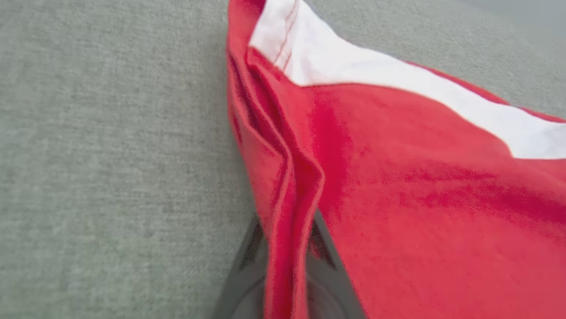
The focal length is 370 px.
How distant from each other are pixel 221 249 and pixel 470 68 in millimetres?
174

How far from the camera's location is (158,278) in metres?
0.088

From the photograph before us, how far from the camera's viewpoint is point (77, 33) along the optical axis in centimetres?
12.9

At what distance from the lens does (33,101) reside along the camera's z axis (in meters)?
0.108

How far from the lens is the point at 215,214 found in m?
0.101

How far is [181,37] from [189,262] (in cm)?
8.8

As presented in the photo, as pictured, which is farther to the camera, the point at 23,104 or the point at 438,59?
the point at 438,59

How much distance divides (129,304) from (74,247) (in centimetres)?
1.9

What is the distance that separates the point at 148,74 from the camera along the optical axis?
4.96 inches

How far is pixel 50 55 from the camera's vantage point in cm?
12.0

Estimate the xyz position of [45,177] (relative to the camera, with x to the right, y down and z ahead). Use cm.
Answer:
(-6.1, 0.5, 9.5)

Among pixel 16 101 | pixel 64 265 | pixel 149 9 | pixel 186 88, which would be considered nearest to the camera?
pixel 64 265

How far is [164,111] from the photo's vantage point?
0.387 ft

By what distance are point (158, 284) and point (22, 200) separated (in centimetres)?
3.9

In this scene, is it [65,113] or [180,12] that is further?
[180,12]

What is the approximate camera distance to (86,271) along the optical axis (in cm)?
8.4

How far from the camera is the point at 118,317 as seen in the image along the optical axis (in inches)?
3.16

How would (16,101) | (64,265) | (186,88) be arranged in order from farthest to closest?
(186,88) → (16,101) → (64,265)

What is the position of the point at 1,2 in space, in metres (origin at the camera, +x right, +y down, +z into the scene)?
(-0.095, -0.053, 0.128)

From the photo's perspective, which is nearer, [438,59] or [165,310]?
[165,310]

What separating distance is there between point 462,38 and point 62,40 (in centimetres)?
20.8

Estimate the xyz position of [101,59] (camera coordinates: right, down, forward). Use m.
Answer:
(-0.059, -0.032, 0.124)

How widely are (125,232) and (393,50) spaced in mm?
152
